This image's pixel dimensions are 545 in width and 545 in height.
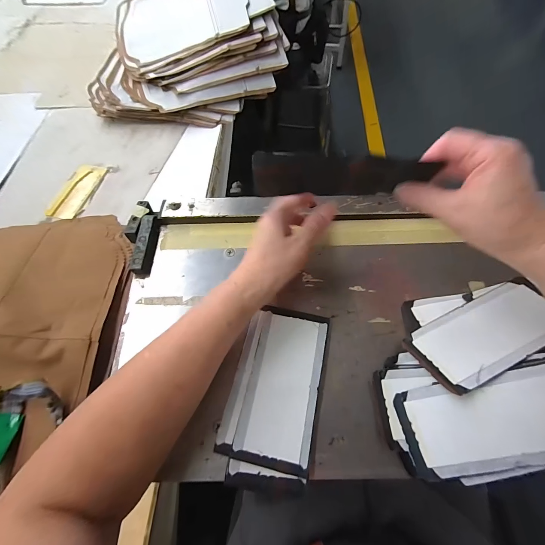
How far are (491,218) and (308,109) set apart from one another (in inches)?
57.13

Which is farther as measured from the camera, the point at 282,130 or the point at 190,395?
the point at 282,130

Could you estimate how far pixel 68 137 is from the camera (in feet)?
2.214

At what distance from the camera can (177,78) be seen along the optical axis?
65.6cm

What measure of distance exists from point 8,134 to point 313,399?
984 millimetres

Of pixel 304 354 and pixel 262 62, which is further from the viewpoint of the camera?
pixel 262 62

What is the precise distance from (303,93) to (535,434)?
1525 millimetres

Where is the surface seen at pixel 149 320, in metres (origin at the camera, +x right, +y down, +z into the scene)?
(-0.149, 0.058, 0.345)

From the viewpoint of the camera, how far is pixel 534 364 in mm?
248

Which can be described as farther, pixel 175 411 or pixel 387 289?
pixel 387 289

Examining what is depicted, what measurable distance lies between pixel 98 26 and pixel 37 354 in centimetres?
114.8

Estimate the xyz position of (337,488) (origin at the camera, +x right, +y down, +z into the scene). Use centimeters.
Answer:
(8.5, 28.2, 37.0)

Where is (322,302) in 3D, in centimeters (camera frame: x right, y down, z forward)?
(5.7, 3.4, 32.8)

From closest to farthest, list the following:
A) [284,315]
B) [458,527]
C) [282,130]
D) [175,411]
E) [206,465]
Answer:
[175,411] < [206,465] < [284,315] < [458,527] < [282,130]

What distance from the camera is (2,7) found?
3.371ft

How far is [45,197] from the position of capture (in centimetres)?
57.7

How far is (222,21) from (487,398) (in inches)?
34.50

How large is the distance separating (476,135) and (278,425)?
0.971 ft

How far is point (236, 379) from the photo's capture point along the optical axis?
286 millimetres

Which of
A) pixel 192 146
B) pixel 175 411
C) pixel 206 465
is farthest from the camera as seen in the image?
pixel 192 146

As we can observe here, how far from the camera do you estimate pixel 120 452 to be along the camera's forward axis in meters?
0.204

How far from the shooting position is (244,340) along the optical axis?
11.95 inches

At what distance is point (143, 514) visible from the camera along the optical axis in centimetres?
33.1
